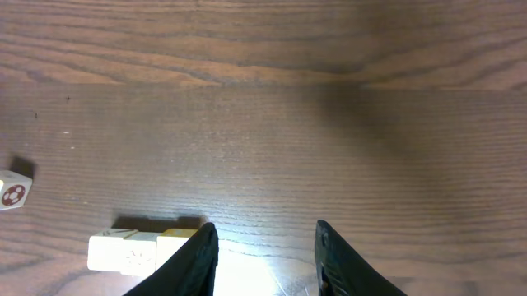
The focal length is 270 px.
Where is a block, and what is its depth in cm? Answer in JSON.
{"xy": [15, 183], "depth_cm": 25.4}
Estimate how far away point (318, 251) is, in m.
0.091
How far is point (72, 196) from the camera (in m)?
0.269
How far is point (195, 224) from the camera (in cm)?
26.2
